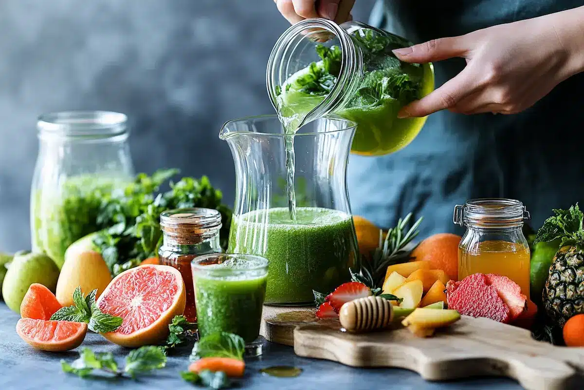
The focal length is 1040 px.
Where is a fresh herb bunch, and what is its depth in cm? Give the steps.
Location: (143, 217)
Edge pixels: (94, 243), (210, 185)
Apparent size = √((210 − 94)² + (243 − 185)²) = 130 px
Real size ≈ 18.2 cm
Depth = focal length × real size ÷ apparent size = 1040 × 18.2 ÷ 130 = 145.6 cm
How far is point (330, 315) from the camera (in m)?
1.142
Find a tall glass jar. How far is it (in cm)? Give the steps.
Location: (348, 81)
Edge pixels: (272, 49), (425, 117)
Apparent size = √((425 − 272)² + (117 − 49)²) = 167 px
Real size ≈ 19.9 cm
Depth = focal length × real size ÷ apparent size = 1040 × 19.9 ÷ 167 = 123.9 cm
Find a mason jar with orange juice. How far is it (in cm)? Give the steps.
Location: (493, 240)
Edge pixels: (476, 199), (528, 298)
Apparent size = √((528 − 476)² + (298 − 199)²) = 112 px
Real size ≈ 12.7 cm
Depth = focal length × real size ÷ apparent size = 1040 × 12.7 ÷ 112 = 117.9 cm
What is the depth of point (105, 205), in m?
1.525
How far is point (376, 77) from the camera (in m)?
1.228
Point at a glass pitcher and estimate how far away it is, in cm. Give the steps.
Location: (316, 204)
Edge pixels: (277, 117), (310, 302)
Apparent size = √((310 − 277)² + (302 − 117)²) = 188 px
Real size ≈ 21.9 cm
Depth = focal length × real size ÷ apparent size = 1040 × 21.9 ÷ 188 = 121.1 cm
